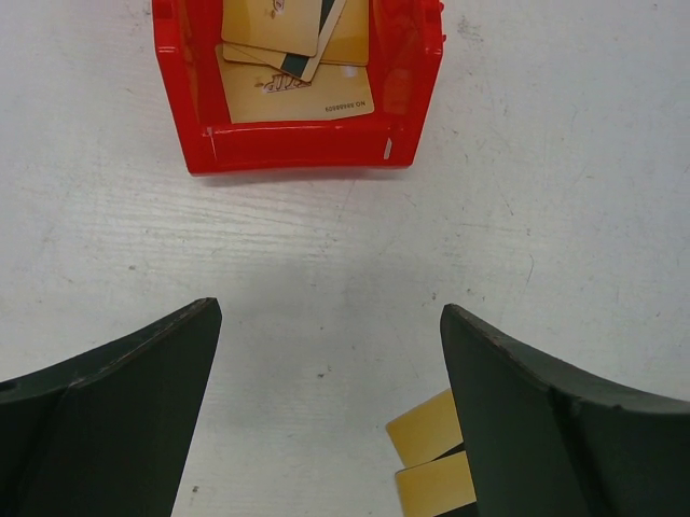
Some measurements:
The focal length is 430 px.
**Question:** How far is the spot at pixel <622, 151> from me, looking through this camera?
[A] 28.8 cm
[B] 17.6 cm
**Answer:** [A] 28.8 cm

**Question:** Verify: the spot at pixel <647, 346> has smaller depth from the camera than the spot at pixel <221, 446>.
[A] No
[B] Yes
**Answer:** [A] No

**Question:** The spot at pixel <449, 100> — depth?
[A] 26.8 cm
[B] 39.4 cm
**Answer:** [A] 26.8 cm

